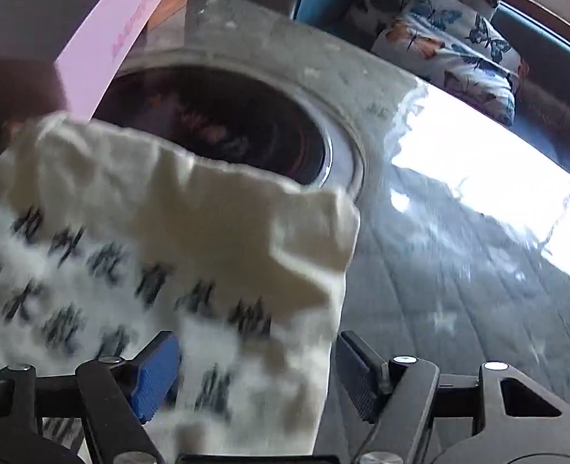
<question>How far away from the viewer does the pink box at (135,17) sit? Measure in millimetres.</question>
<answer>328 millimetres from the camera.</answer>
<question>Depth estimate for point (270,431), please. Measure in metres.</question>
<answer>About 0.172 metres.</answer>
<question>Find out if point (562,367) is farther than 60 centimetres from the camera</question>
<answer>nope</answer>
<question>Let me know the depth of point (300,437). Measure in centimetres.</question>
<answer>About 17.2 centimetres.</answer>
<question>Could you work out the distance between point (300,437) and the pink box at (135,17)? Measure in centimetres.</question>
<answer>roughly 35.7 centimetres</answer>
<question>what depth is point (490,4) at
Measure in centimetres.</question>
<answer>About 147.5 centimetres.</answer>
